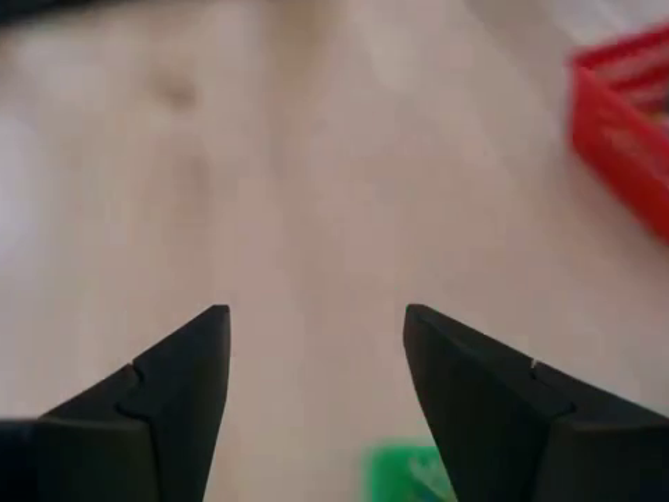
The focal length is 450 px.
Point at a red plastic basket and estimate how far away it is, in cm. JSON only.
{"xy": [665, 183], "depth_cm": 21.8}
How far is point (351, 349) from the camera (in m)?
0.23
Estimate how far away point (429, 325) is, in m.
0.09
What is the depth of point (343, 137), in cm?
30.7
